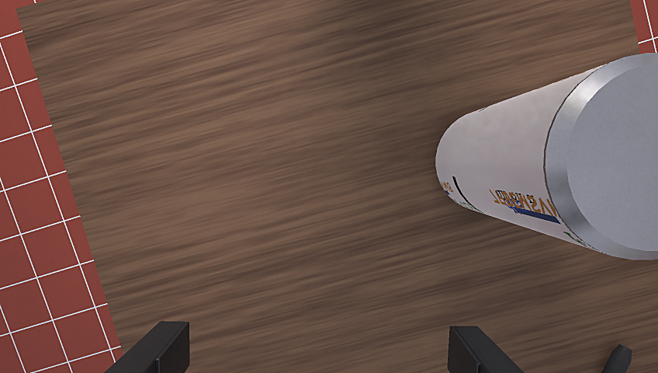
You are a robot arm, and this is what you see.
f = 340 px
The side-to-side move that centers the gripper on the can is 76mm to the right.
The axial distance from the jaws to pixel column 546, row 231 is 9mm.
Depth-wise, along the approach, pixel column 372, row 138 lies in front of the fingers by 106mm.
